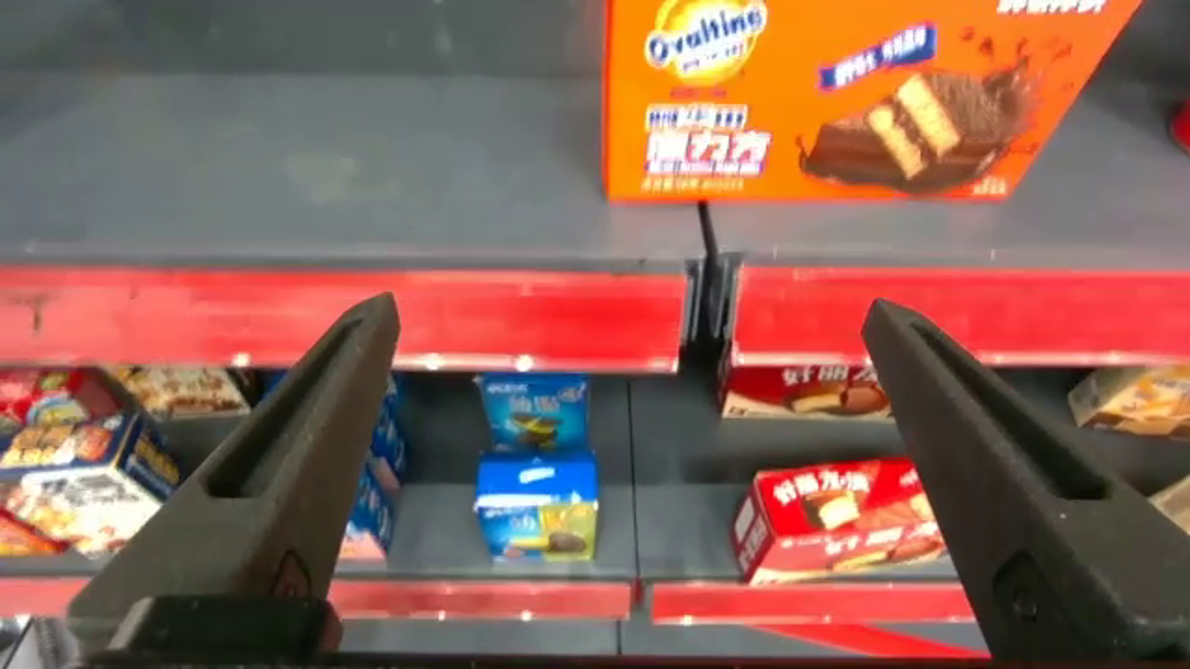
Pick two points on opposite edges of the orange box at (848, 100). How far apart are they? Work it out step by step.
Real span ≈ 17.5 cm
Edges: (605, 100), (1073, 100)
Span in the image = 1073 − 605 = 468 px
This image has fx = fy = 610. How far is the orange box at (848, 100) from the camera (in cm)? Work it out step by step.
Depth = focal length × real span / span in the image = 610 × 17.5 / 468 = 22.8 cm
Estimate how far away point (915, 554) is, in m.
0.552
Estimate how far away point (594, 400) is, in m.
0.699
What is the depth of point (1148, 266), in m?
0.239
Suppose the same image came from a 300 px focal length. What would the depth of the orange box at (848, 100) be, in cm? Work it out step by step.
Depth = focal length × real span / span in the image = 300 × 17.5 / 468 = 11.2 cm
